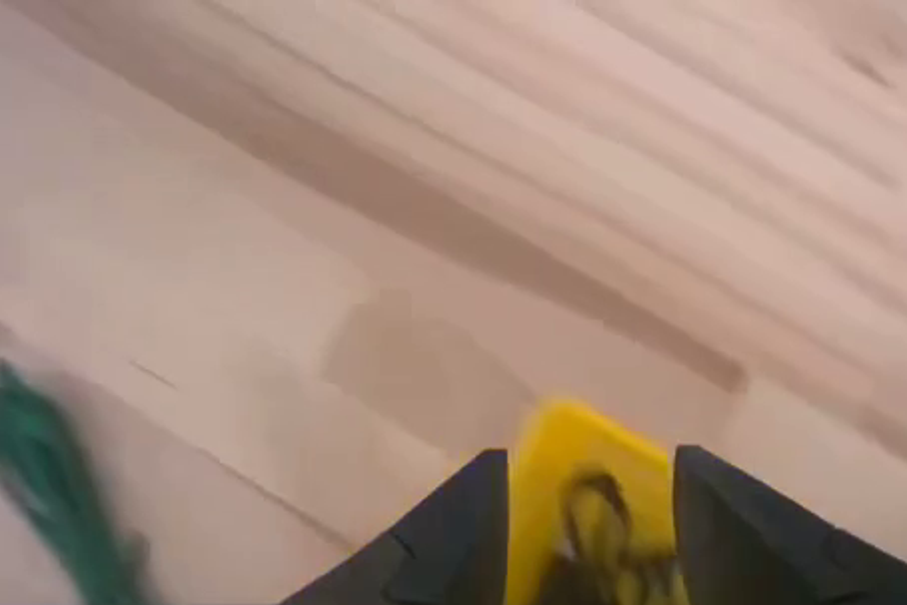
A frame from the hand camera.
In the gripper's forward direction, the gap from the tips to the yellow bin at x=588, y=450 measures 87 millimetres.
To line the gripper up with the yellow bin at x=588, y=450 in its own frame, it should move 7 millimetres to the right and 42 millimetres down.
